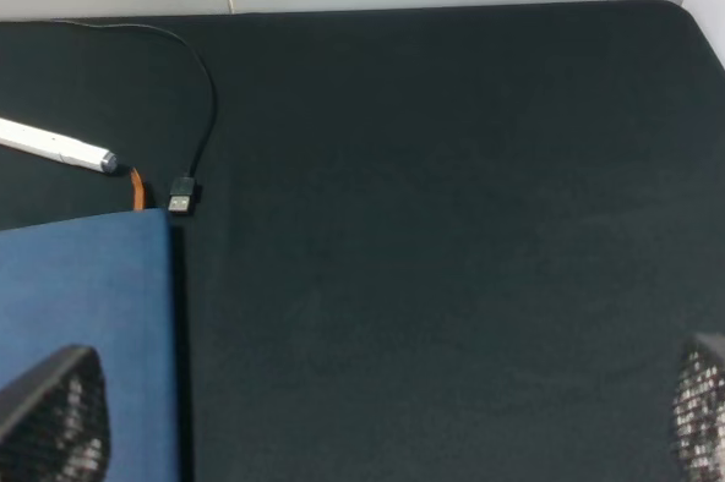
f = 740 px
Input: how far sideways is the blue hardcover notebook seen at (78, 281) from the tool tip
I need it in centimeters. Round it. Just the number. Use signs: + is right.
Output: -16
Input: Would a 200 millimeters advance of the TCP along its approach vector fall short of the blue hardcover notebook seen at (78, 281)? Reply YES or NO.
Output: YES
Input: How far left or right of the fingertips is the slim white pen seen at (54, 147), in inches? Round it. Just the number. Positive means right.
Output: -8
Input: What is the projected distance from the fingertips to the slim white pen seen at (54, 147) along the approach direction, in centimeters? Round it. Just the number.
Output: 37
